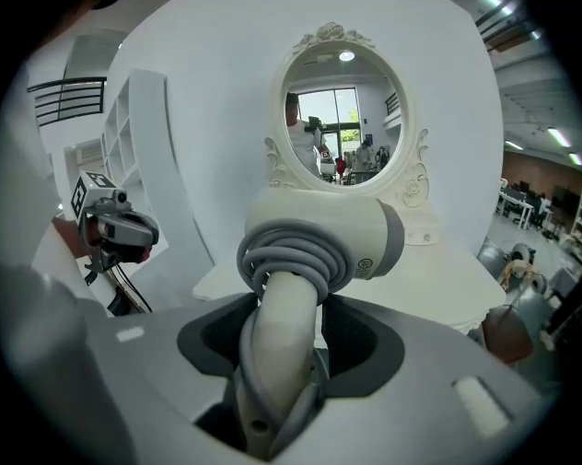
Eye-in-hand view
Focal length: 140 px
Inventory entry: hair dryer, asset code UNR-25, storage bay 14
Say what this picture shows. A gripper holds a hair dryer with its cord wound around it, in front of a white dressing table with an ornate oval mirror.
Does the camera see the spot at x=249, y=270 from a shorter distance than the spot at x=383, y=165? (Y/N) Y
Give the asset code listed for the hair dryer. UNR-25
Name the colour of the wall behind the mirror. White
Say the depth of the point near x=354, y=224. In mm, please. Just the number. 86
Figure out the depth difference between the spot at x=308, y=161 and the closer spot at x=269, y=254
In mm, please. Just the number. 452
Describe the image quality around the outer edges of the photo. The edges are distorted by a wide-angle lens and the corners fade to black.
